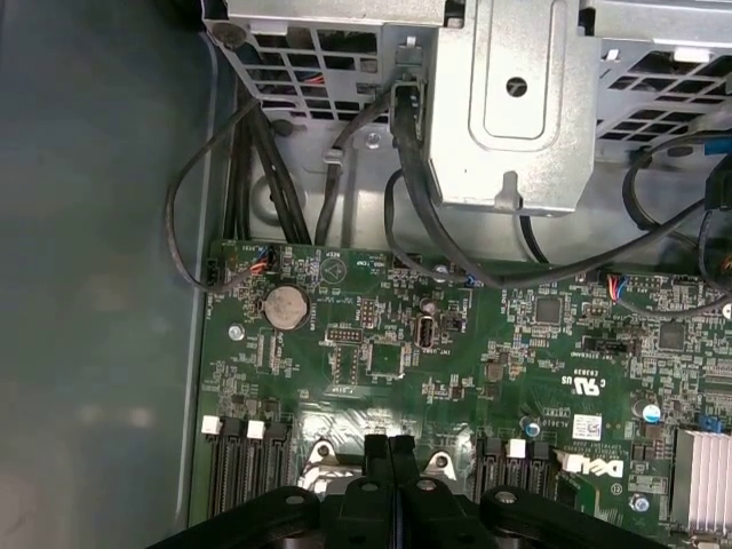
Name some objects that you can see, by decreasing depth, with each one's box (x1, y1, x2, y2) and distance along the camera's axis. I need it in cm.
- black cable: [234, 125, 253, 240], 23.2 cm
- black cable: [222, 83, 246, 239], 23.1 cm
- black cable: [252, 108, 311, 245], 22.8 cm
- silver metal bracket: [323, 149, 344, 166], 22.8 cm
- black cable: [519, 216, 549, 264], 21.7 cm
- green circuit board: [191, 241, 732, 547], 21.6 cm
- black cable: [384, 169, 468, 284], 20.9 cm
- black memory slot: [474, 437, 506, 502], 20.7 cm
- blue and silver capacitor: [519, 416, 541, 438], 20.5 cm
- blue and silver capacitor: [632, 399, 662, 424], 20.1 cm
- silver heat sink: [671, 431, 732, 534], 19.9 cm
- black cable: [622, 130, 732, 248], 19.9 cm
- black cable: [315, 90, 391, 246], 19.8 cm
- silver metal bracket: [390, 80, 425, 141], 15.1 cm
- black cable: [392, 97, 703, 288], 14.8 cm
- perforated metal drive cage: [204, 0, 732, 215], 13.2 cm

